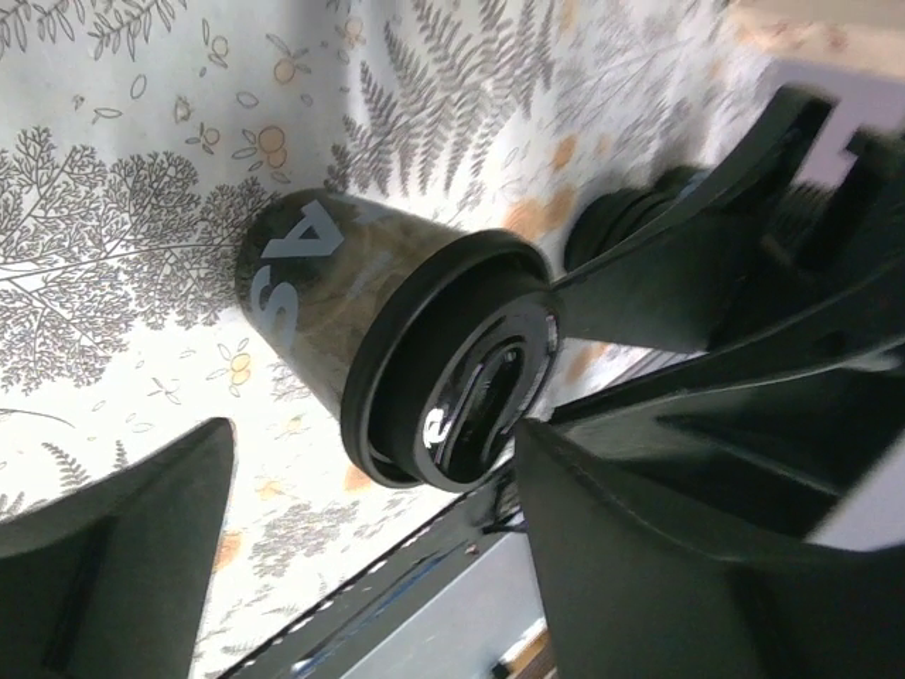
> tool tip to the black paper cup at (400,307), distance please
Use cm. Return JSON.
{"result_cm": 3.7}
